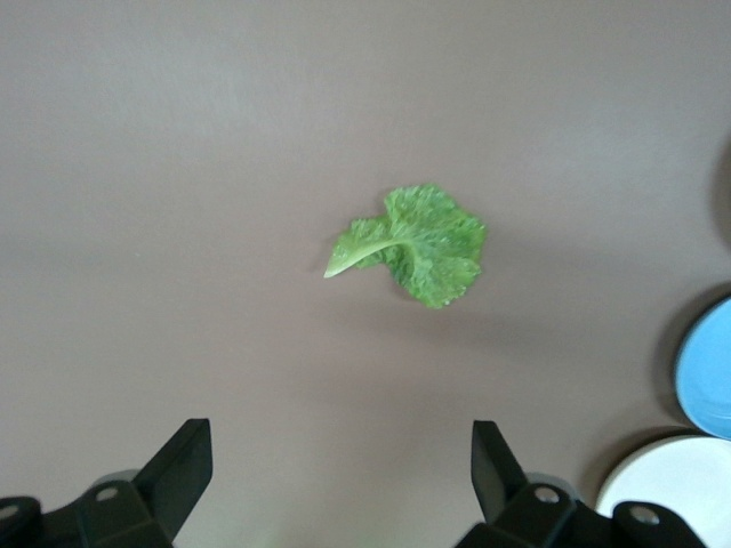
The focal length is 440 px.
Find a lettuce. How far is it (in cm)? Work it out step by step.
Position in the image: (414, 246)
Endpoints: (350, 223), (480, 260)
Span in pixels = sqrt((480 - 350)**2 + (260 - 223)**2) = 135 px
Physical span ~ 14.6 cm
Depth = focal length * physical span / span in pixels = 440 * 14.6 / 135 = 47.6 cm
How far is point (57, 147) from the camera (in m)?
0.441
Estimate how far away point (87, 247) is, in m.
0.468
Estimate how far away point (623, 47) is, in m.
0.435
